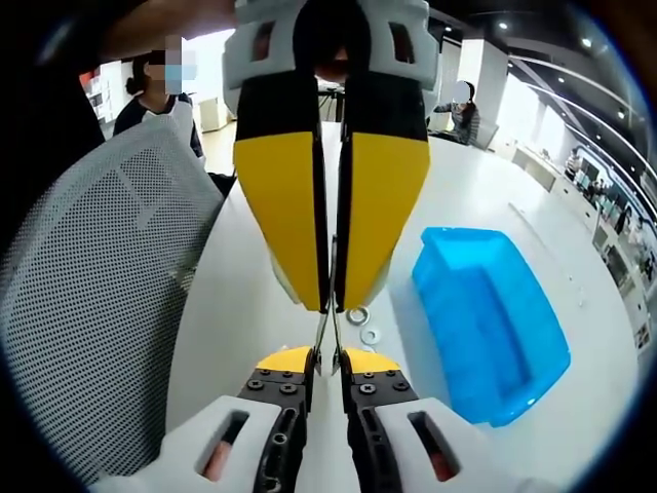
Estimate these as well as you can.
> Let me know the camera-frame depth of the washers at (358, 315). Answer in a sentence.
From the viewpoint of this photo, the washers at (358, 315) are 170 mm away.
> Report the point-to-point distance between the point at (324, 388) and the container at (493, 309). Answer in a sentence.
The vector from the point at (324, 388) to the container at (493, 309) has a length of 183 mm.
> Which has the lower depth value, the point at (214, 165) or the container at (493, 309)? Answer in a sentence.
Looking at the point at (214, 165) and the container at (493, 309), what sits nearer the lens is the container at (493, 309).
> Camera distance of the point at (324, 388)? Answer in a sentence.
Looking through the camera, the point at (324, 388) is about 127 mm away.
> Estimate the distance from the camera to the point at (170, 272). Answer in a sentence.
Along the camera's viewing axis, the point at (170, 272) is 180 mm out.
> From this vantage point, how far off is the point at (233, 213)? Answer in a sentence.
The point at (233, 213) is at a depth of 254 mm.
